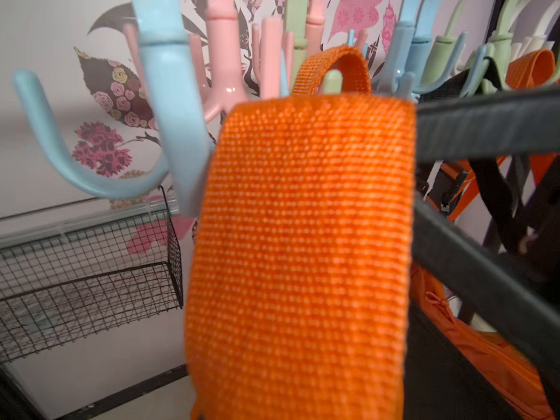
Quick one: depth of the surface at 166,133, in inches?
2.8 inches.
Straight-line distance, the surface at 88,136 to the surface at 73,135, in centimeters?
1.9 centimeters.
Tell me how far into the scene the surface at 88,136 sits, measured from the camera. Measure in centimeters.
35.6 centimeters.
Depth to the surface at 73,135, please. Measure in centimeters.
34.7 centimeters.
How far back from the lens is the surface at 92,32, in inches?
12.2 inches.
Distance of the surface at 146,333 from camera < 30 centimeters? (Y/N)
N.
